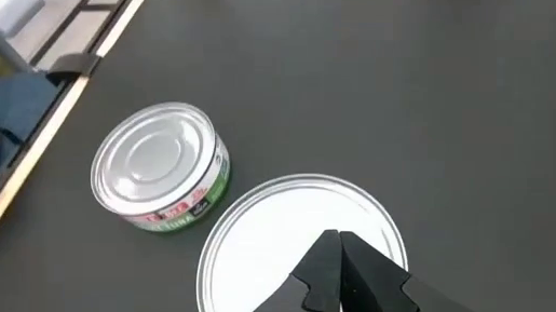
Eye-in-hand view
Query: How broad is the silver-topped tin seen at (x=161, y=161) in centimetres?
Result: 8.0 centimeters
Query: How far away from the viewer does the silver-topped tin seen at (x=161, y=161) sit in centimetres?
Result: 22.3 centimeters
